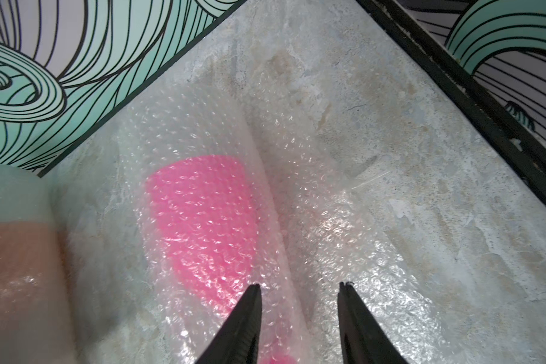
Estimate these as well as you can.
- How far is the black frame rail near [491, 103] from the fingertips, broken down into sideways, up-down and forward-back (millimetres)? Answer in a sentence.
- My fingers reach the black frame rail near [491, 103] once I move 186 millimetres right, 62 millimetres up and 142 millimetres forward.
